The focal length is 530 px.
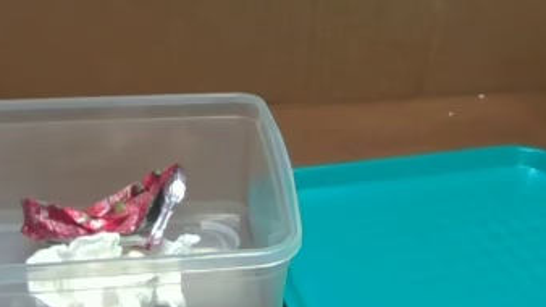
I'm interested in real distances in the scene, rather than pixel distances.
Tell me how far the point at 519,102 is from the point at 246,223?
42.9cm

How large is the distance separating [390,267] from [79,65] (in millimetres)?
392

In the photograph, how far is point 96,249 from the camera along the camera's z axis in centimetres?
28.1

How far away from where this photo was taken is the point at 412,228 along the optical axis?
40.7cm

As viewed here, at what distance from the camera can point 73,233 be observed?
0.331 meters

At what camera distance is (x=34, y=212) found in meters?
0.343

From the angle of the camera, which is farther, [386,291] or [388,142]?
[388,142]

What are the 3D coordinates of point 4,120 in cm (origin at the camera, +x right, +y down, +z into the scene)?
(-18.2, -2.2, 34.8)

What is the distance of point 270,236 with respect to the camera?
27.6 cm

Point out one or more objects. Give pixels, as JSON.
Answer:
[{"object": "clear tub", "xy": [280, 207]}]

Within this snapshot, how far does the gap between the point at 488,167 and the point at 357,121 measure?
15.1cm

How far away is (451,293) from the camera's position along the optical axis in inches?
13.53

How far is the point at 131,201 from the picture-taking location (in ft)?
1.076

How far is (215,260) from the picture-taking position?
220 mm

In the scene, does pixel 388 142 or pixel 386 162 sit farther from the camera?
pixel 388 142

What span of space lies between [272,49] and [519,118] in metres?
0.293

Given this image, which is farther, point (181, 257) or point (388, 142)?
point (388, 142)

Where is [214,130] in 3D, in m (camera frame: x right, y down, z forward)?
(-0.041, -0.016, 0.367)
